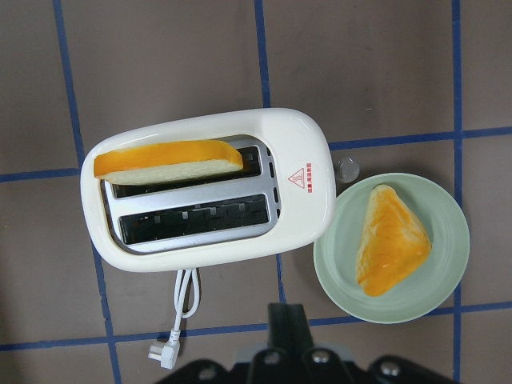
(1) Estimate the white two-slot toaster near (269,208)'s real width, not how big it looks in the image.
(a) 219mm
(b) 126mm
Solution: (b) 126mm
